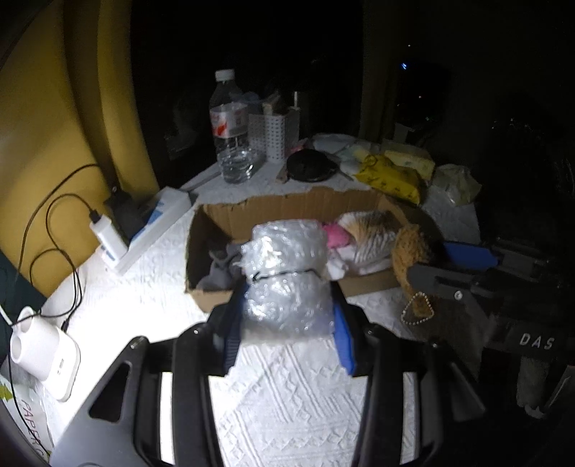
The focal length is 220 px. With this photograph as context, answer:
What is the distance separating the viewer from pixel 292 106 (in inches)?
19.70

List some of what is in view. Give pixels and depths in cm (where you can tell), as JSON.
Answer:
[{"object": "bead chain", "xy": [417, 310]}, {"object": "cardboard box", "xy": [287, 208], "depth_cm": 29.5}, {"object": "power strip", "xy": [151, 230], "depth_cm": 30.1}, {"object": "white textured worktop", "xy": [280, 402], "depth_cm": 16.8}]

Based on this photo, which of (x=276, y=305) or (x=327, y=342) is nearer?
(x=276, y=305)

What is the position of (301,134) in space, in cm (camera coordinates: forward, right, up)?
(54.5, 4.1, 26.0)

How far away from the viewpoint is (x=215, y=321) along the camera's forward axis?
0.271 ft

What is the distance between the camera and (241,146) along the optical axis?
0.382m

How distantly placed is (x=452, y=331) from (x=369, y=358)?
25.5 centimetres

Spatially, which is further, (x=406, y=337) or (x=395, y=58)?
(x=395, y=58)

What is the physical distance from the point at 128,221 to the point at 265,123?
332 mm

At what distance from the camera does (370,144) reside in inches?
18.71

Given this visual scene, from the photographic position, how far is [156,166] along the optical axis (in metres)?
0.374

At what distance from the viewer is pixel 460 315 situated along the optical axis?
0.223 meters

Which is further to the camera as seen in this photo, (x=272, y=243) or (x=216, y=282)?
(x=216, y=282)

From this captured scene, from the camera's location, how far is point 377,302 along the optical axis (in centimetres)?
25.1

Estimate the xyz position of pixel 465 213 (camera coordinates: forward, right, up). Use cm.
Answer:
(37.9, 41.4, 4.1)

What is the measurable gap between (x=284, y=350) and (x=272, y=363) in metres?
0.019

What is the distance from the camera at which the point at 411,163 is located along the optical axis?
408 millimetres

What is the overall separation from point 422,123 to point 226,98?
1.291m
